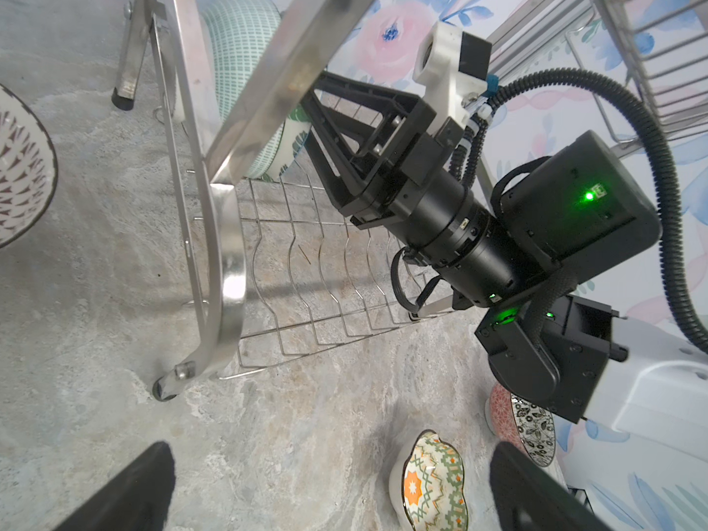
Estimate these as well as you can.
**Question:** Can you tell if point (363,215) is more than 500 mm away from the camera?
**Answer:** No.

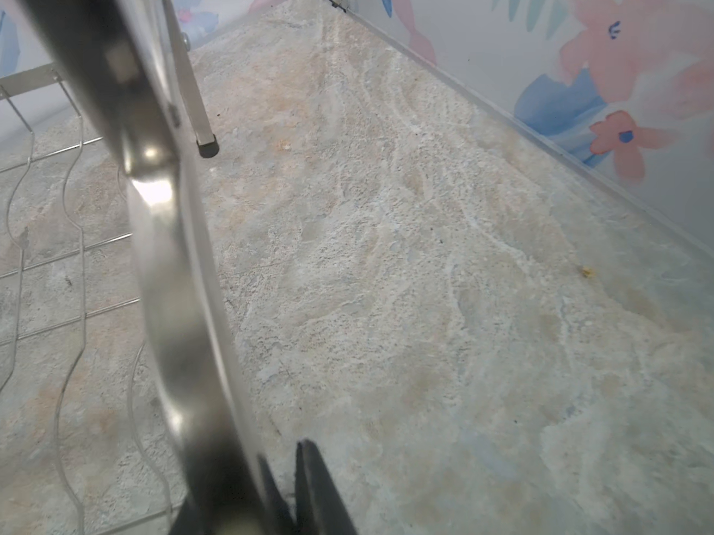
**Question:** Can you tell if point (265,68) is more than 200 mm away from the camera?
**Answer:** Yes.

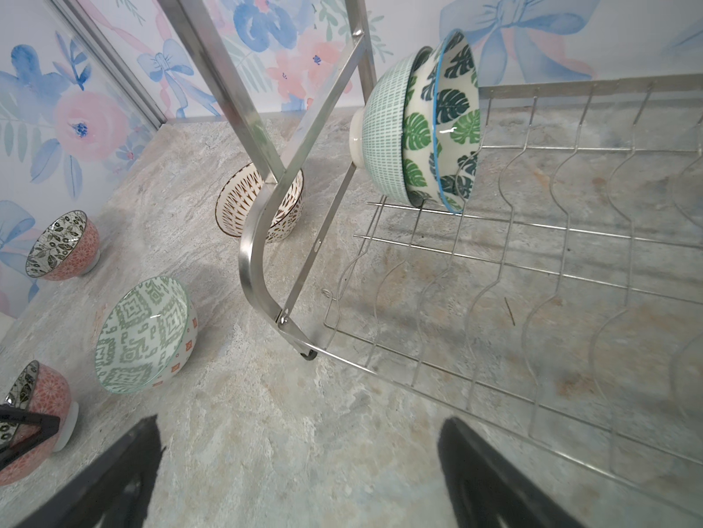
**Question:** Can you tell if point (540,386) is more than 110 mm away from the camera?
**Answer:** Yes.

